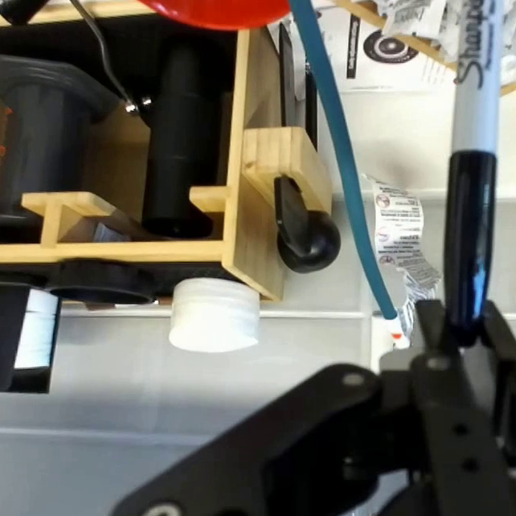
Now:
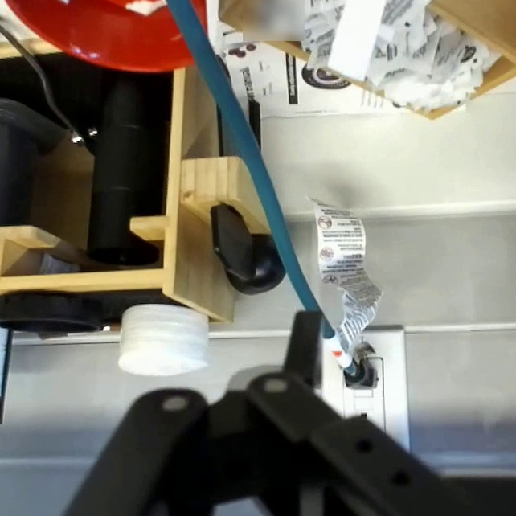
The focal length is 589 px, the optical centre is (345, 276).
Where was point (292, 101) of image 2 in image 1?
[349, 75]
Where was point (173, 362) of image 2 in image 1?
[224, 339]
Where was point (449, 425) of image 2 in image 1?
hidden
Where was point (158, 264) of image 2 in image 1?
[215, 236]
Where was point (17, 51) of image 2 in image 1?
[78, 14]
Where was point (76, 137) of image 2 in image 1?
[130, 105]
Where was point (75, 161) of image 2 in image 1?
[126, 132]
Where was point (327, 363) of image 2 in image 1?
[381, 345]
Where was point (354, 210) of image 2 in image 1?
[410, 190]
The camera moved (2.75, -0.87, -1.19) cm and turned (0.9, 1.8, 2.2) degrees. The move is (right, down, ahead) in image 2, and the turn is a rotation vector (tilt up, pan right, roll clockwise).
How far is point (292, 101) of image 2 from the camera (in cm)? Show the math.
In image 1: (349, 75)
Lens distortion: small
With the camera's turn undone = (349, 75) rotated by (-0.9, -1.8, -2.2) degrees = (323, 86)
Parallax in x = 323 - 292 = 31 px
Pixels from centre = 323 - 345 = -22 px
Depth = (focal length × move right - pixels from centre × move ahead) / parallax = (589 × 2.75 - (-22) × (-1.19)) / 31 = (1619.75 - 26.18) / 31 = 1593.57 / 31 = 51.4 cm
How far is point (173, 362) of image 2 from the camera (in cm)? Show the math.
In image 1: (224, 339)
Lens distortion: small
With the camera's turn undone = (224, 339) rotated by (-0.9, -1.8, -2.2) degrees = (207, 354)
Parallax in x = 207 - 173 = 34 px
Pixels from centre = 207 - 345 = -138 px
Depth = (focal length × move right - pixels from centre × move ahead) / parallax = (589 × 2.75 - (-138) × (-1.19)) / 34 = (1619.75 - 164.22) / 34 = 1455.53 / 34 = 42.8 cm
